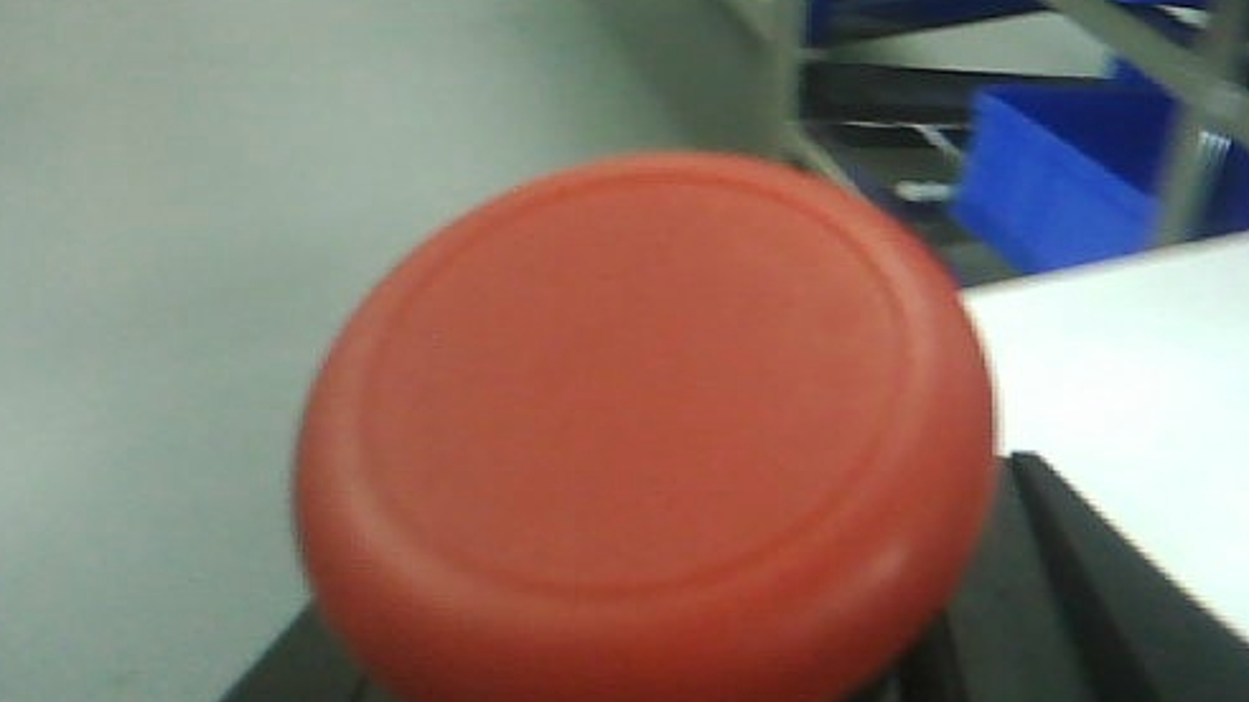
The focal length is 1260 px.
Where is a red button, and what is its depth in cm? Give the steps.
Position in the image: (644, 456)
Endpoints: (311, 575), (976, 341)
Size in pixels = sqrt((976 - 311)**2 + (575 - 341)**2) = 705 px
Actual size ~ 4.1 cm
Distance = focal length * actual size / size in pixels = 1260 * 4.1 / 705 = 7.3 cm
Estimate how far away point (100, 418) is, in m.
1.50
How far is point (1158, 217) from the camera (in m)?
1.00
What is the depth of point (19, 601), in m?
1.28
